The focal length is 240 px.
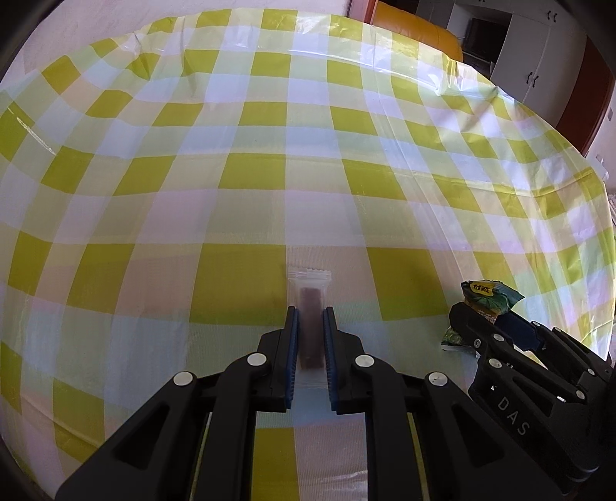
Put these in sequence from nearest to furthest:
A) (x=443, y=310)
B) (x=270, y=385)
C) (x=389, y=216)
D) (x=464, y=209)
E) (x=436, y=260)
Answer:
(x=270, y=385), (x=443, y=310), (x=436, y=260), (x=389, y=216), (x=464, y=209)

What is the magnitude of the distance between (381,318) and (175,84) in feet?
1.247

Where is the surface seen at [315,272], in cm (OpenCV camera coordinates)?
(0.4, 1.0, 14.7)

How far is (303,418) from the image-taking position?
10.0cm

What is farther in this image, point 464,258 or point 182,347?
point 464,258

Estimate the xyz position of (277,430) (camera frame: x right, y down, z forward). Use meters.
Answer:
(-0.016, 0.086, 0.094)

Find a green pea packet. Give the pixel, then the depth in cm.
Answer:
[492, 295], 11.8 cm

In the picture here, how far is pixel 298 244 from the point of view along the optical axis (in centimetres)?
16.0

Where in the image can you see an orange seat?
(416, 30)

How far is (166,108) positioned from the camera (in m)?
0.225

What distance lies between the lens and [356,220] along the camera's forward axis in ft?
0.594

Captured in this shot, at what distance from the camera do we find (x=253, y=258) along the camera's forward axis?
14.9cm

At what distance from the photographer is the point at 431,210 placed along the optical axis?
0.205 m

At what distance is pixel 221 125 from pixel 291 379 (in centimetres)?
26.7

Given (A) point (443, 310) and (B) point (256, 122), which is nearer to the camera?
(A) point (443, 310)

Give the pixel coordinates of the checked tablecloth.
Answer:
[308,153]

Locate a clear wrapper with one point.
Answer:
(310, 285)

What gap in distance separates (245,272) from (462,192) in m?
0.259

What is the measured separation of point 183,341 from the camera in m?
0.112

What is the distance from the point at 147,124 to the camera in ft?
0.680

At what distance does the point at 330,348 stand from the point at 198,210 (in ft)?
0.457
